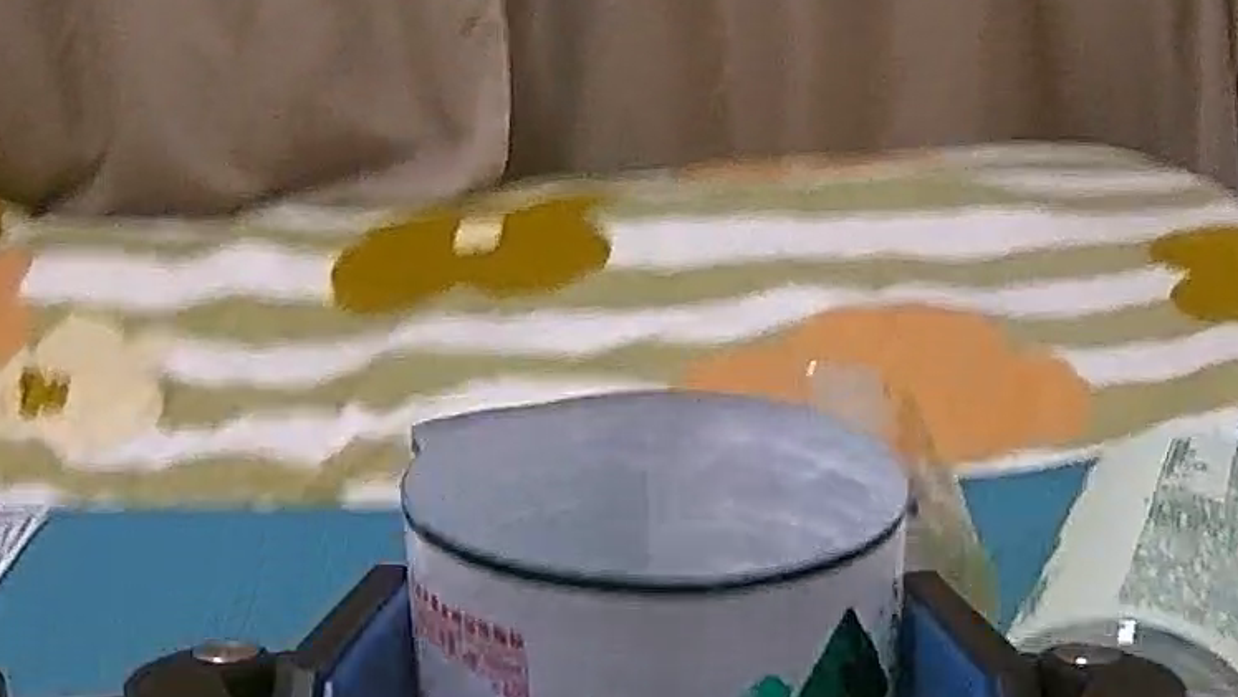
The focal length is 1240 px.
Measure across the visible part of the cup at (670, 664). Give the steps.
Real size ≈ 4.7 cm
Endpoints: (417, 664), (894, 664)
Size in pixels = 894 - 417 = 477 px
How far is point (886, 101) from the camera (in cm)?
142.8
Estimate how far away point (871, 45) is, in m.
1.41
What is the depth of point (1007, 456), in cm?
72.4
